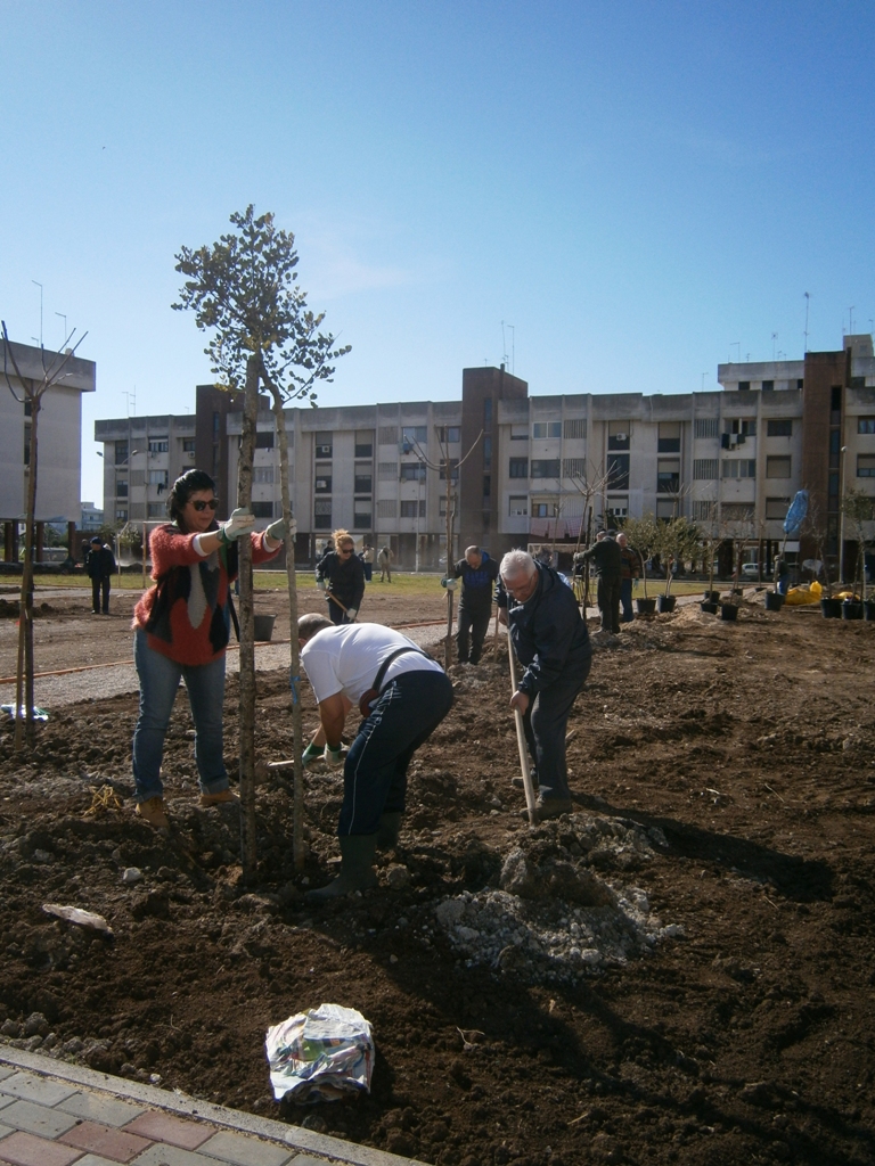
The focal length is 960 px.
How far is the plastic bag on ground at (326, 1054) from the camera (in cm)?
271.7
